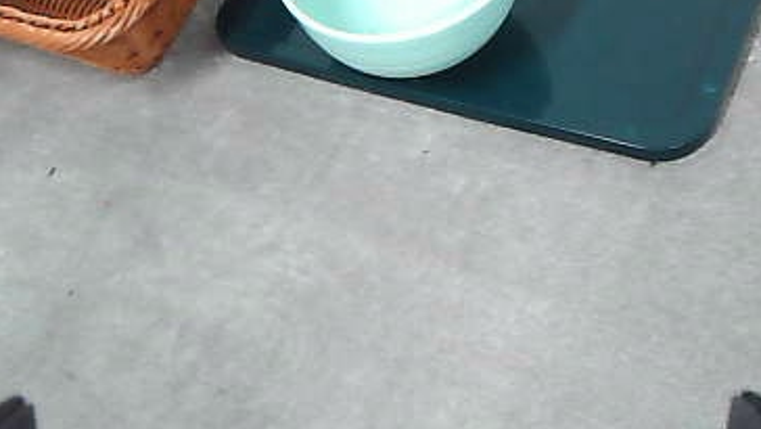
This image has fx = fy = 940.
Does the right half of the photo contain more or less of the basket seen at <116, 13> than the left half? Less.
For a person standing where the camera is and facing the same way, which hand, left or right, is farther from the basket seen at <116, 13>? Right.
